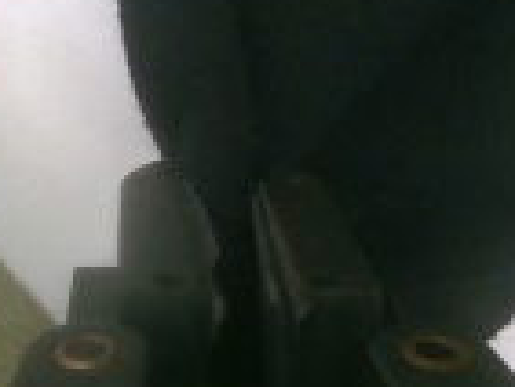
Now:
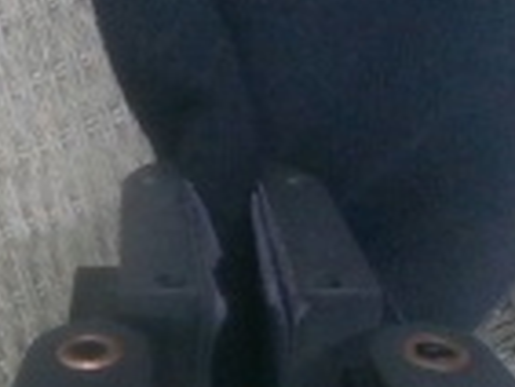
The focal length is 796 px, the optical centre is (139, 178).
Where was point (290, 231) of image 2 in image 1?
on the gripper
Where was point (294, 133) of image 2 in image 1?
moved
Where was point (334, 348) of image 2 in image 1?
on the gripper
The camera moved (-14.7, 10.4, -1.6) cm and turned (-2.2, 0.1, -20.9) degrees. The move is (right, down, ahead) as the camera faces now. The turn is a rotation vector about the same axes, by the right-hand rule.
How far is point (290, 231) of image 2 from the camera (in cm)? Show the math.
Match in image 1: it moves with the camera, so can't triangulate
Depth ≈ 9.1 cm
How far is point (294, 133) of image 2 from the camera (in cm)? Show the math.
Match in image 1: it moved, so can't triangulate
Depth ≈ 14.0 cm
